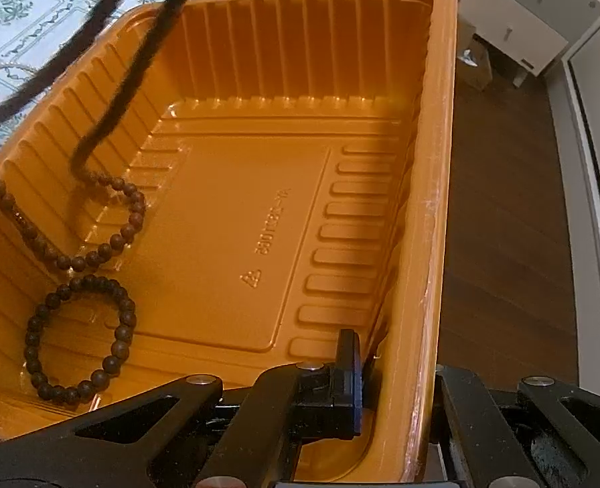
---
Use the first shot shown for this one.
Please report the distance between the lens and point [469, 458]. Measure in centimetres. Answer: 6.2 centimetres
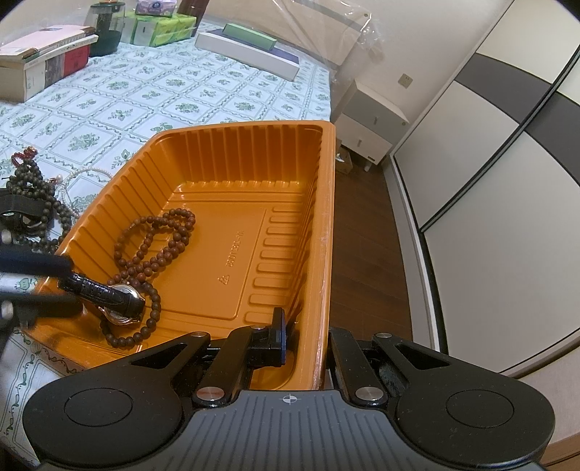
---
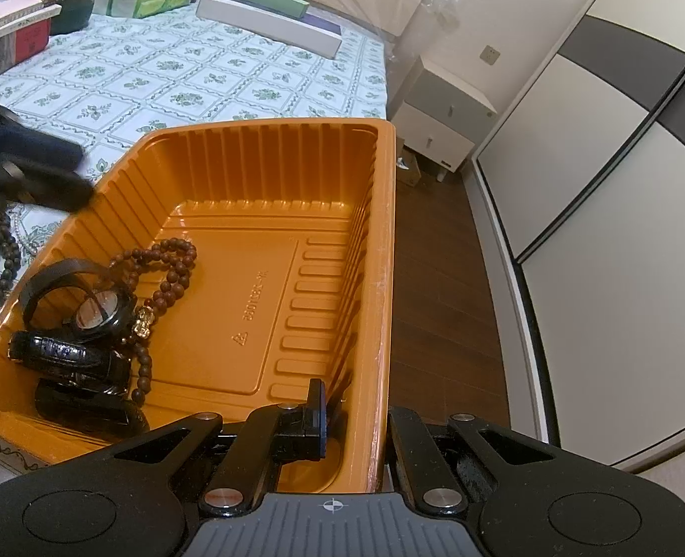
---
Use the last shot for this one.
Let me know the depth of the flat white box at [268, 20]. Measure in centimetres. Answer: 70.5 centimetres
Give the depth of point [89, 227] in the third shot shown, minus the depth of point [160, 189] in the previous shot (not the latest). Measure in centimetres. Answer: -6.7 centimetres
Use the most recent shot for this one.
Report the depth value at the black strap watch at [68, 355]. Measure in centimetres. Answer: 14.6 centimetres
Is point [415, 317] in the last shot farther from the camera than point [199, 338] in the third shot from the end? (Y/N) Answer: Y
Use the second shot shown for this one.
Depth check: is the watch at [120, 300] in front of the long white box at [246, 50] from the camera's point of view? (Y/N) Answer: Y
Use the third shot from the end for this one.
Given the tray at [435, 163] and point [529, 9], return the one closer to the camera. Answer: the tray at [435, 163]
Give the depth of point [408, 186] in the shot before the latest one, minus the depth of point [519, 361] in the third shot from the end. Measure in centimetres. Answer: 54.9 centimetres
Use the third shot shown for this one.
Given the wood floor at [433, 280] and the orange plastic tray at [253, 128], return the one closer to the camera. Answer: the orange plastic tray
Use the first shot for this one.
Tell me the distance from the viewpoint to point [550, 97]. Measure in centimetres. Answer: 173.0 centimetres
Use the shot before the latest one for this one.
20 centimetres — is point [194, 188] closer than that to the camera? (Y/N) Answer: N
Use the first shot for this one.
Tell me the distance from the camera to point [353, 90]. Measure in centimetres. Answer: 28.2 centimetres
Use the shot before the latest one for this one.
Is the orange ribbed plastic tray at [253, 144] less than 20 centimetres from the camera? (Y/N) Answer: N
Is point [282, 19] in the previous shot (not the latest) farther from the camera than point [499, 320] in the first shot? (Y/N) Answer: Y
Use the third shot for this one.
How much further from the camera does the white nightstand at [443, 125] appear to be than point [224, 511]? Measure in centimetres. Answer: 153.3 centimetres
